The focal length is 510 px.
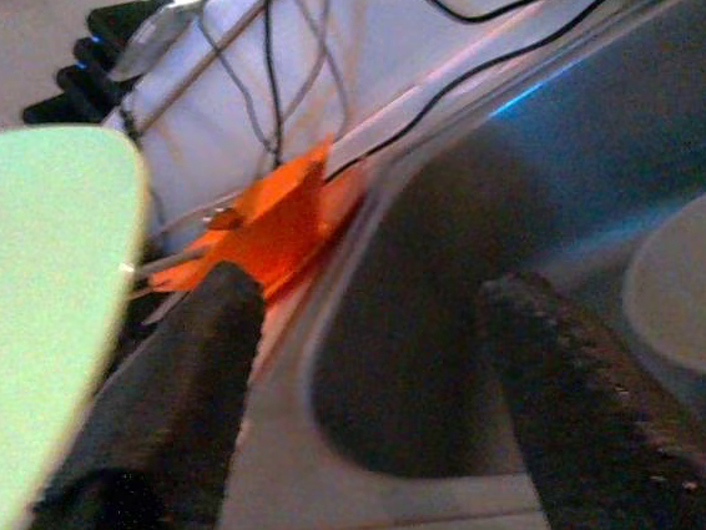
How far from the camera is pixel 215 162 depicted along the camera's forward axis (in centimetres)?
61.5

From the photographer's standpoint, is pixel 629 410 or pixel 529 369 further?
pixel 529 369

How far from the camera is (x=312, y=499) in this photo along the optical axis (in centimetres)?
16.8

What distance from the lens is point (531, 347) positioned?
82mm

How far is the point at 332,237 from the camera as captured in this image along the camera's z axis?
394mm

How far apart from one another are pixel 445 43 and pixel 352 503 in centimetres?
42.6

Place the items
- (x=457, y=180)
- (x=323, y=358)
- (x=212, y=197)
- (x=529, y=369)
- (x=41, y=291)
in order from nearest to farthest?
(x=529, y=369)
(x=41, y=291)
(x=323, y=358)
(x=457, y=180)
(x=212, y=197)

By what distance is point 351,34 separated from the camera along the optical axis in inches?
18.86

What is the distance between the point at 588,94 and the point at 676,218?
0.115 metres

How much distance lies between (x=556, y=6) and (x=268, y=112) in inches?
11.87

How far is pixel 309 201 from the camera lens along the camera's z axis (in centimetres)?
38.3

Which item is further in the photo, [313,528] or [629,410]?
[313,528]

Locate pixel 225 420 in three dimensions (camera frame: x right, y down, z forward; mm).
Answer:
(-19, 23, 74)

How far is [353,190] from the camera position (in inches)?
17.11

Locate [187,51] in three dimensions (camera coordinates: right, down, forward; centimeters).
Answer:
(-18.2, -23.5, 53.5)

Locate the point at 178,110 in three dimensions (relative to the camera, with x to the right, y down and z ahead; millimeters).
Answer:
(-210, -187, 590)

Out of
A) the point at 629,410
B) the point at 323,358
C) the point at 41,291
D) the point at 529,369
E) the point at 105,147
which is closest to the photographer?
the point at 629,410

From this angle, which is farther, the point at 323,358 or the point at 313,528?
the point at 323,358

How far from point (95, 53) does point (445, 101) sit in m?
0.511

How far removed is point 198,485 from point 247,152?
55.9cm

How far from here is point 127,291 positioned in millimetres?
133

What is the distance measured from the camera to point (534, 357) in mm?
81

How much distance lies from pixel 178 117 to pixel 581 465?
61.4cm
